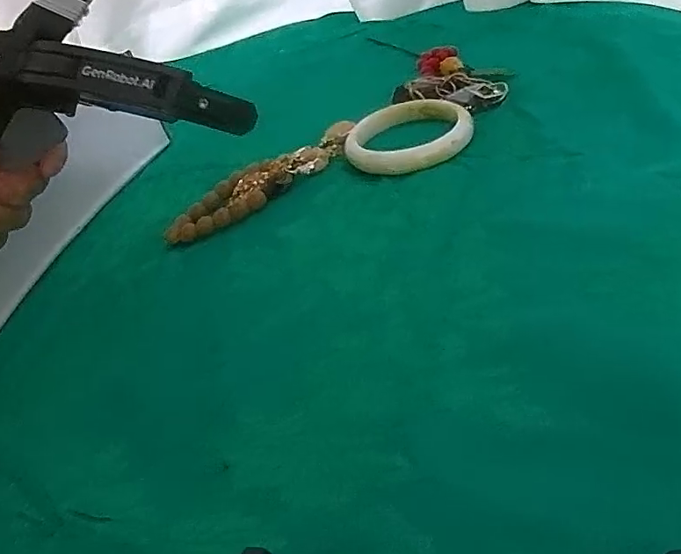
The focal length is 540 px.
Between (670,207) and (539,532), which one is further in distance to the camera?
(670,207)

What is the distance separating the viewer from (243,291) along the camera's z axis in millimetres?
265

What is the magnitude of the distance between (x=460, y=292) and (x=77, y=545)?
19.4 cm

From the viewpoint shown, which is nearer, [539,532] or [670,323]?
[539,532]

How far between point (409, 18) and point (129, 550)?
539mm

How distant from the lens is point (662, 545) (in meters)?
0.12

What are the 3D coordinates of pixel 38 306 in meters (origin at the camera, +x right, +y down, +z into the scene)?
(-0.223, 0.008, 0.350)

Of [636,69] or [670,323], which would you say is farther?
[636,69]

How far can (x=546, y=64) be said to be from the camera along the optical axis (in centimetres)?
36.4

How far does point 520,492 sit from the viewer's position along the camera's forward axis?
145mm

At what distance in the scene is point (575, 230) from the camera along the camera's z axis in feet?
0.73

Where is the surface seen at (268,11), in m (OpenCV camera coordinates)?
(-0.110, -0.350, 0.644)

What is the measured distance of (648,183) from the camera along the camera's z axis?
0.23 metres

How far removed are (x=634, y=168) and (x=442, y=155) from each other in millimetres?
105

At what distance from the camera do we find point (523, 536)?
0.14 m

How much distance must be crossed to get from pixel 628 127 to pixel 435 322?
0.588 feet

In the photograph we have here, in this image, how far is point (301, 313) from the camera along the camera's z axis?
23.8 centimetres

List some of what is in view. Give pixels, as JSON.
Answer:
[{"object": "bangle", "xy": [411, 138]}]
